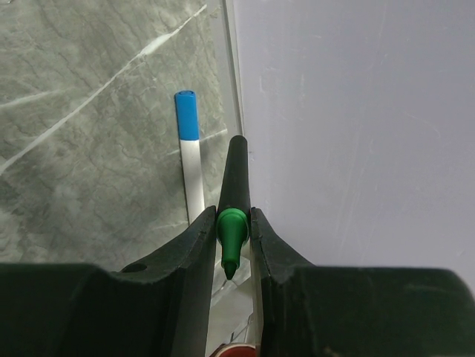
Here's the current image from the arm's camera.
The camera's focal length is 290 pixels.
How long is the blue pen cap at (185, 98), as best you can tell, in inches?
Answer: It comes to about 1.2 inches.
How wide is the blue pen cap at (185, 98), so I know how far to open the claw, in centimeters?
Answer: 1.3 centimeters or so.
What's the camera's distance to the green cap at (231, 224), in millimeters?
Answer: Approximately 121 millimeters.
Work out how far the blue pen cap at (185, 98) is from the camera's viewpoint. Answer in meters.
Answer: The blue pen cap at (185, 98) sits about 0.178 meters away.
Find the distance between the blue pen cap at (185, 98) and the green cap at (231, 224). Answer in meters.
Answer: Roughly 0.093 meters.
